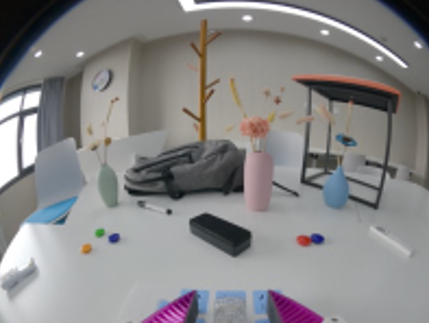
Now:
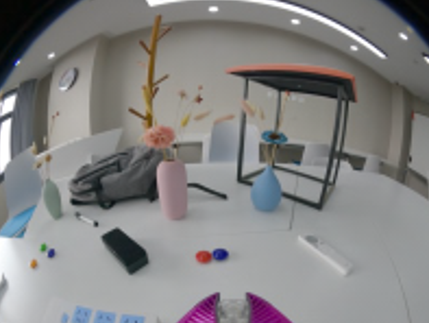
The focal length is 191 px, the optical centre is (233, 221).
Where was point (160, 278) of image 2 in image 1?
[268, 258]
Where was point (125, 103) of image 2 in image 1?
[165, 107]
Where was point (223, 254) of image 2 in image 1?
[319, 238]
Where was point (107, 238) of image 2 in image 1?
[198, 222]
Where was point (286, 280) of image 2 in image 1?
[373, 259]
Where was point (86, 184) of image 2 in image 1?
[151, 173]
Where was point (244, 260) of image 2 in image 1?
[337, 244]
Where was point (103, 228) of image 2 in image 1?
[180, 215]
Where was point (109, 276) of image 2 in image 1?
[208, 258]
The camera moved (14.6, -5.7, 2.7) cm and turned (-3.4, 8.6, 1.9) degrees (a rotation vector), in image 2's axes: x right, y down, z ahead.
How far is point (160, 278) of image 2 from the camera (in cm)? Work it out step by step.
Same point in image 1: (268, 258)
Lens distortion: too large to triangulate
Depth by eye ≈ 31.6 cm
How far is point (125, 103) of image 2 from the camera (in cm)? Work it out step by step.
Same point in image 1: (165, 107)
Lens distortion: too large to triangulate
Depth by eye ≈ 194.4 cm
